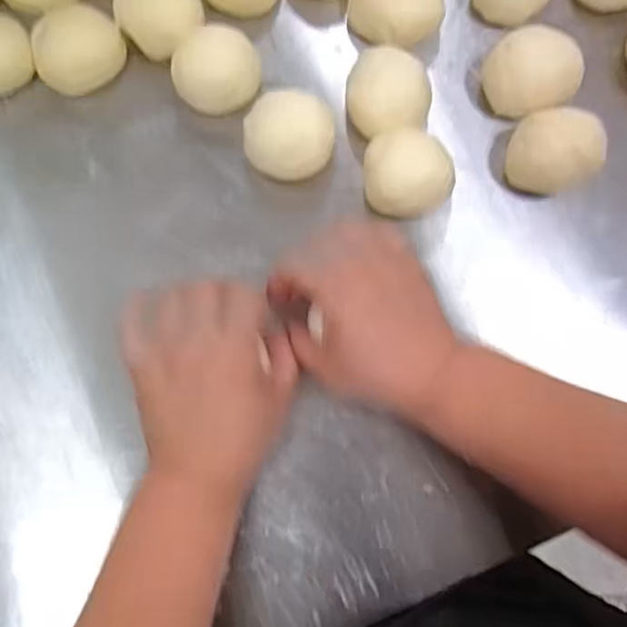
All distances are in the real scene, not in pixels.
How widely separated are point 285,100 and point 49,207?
0.591ft

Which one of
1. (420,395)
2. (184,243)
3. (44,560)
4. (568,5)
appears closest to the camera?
(420,395)

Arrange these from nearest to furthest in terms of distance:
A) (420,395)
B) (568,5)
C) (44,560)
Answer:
(420,395)
(44,560)
(568,5)

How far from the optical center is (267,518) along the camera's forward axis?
411mm

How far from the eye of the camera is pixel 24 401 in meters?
0.435

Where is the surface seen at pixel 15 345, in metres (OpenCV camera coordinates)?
(-0.197, 0.021, 0.444)

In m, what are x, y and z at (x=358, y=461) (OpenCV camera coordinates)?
(0.028, 0.093, 0.424)

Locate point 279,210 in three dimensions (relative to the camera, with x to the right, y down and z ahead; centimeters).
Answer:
(-2.4, -7.2, 46.7)

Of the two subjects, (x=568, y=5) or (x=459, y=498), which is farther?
(x=568, y=5)

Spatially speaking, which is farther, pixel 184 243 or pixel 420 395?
pixel 184 243

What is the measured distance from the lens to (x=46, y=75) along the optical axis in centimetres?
47.7

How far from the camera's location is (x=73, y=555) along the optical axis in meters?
0.410

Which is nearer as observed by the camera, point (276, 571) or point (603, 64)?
point (276, 571)

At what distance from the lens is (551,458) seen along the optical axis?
322 millimetres

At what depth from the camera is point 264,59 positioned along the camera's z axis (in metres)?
0.496

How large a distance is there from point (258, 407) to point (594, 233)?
0.256 meters

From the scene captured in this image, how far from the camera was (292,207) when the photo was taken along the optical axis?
468mm

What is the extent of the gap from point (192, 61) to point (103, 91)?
0.081 metres

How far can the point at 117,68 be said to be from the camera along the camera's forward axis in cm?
49.3

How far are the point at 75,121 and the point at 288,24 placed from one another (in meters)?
0.171

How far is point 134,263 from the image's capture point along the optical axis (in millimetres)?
456

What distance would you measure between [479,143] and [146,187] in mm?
236

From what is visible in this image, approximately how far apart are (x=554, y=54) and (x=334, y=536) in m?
0.340
